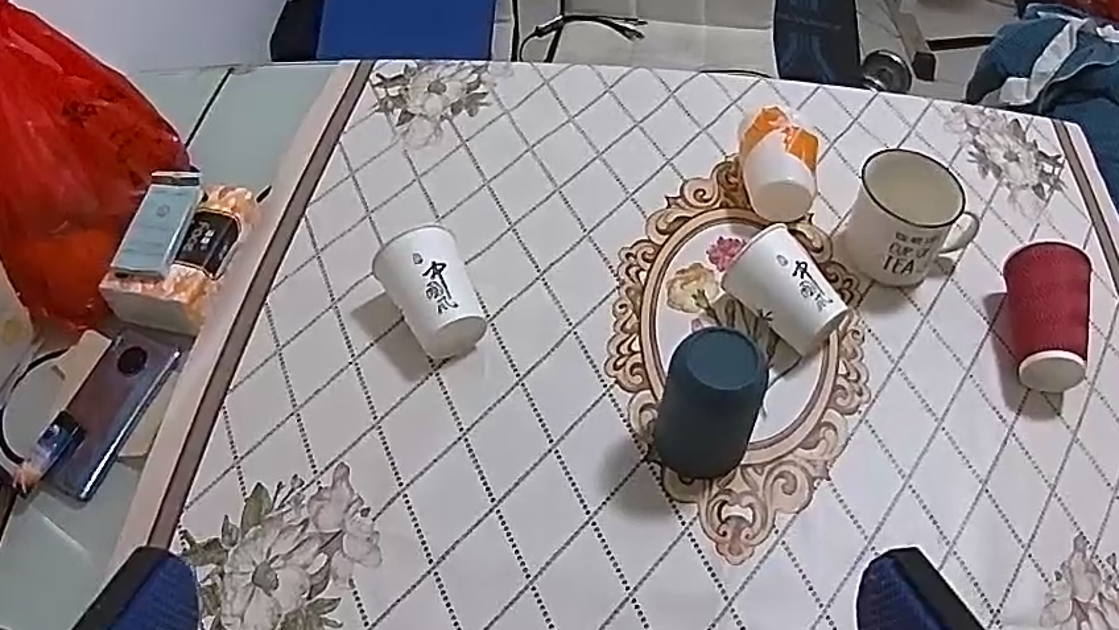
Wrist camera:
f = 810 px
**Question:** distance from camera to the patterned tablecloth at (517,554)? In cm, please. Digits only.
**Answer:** 53.1

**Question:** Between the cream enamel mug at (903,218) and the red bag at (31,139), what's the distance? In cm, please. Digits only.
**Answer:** 72.7

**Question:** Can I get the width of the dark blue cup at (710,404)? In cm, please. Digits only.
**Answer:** 6.5

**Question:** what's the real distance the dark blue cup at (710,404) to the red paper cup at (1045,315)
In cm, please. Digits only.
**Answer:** 31.7

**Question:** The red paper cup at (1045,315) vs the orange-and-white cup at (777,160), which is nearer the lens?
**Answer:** red paper cup

